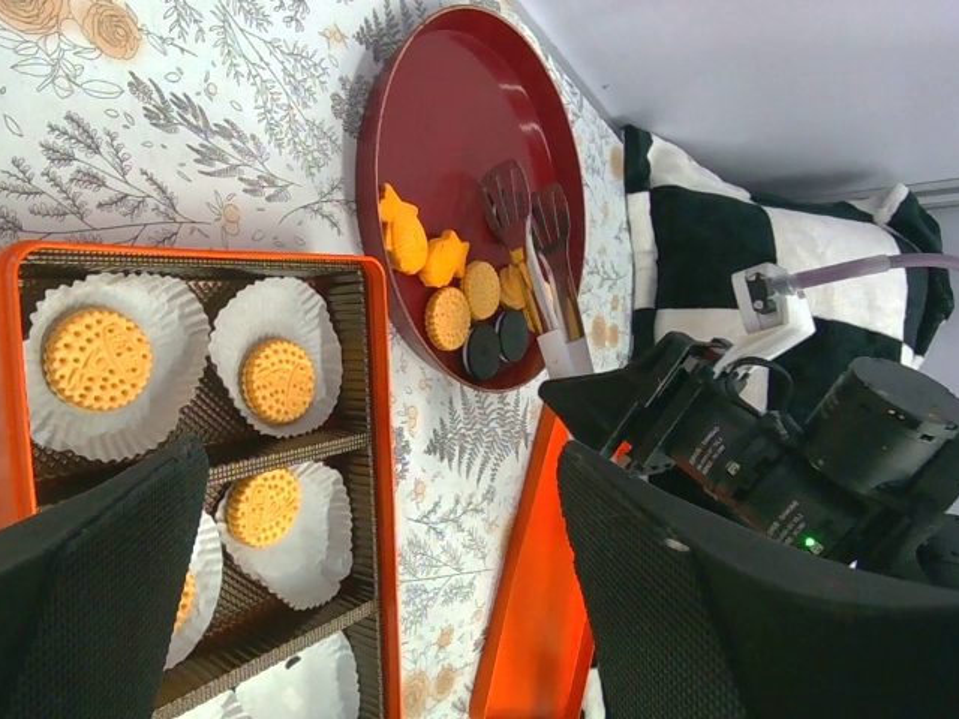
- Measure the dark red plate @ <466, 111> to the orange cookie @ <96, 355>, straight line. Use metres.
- Straight line: 0.365 m.
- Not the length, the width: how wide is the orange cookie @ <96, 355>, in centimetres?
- Around 4.7 cm across.
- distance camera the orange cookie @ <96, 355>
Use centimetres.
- Somewhere near 29.2 cm.
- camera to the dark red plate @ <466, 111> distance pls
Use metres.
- The dark red plate @ <466, 111> sits about 0.524 m away.
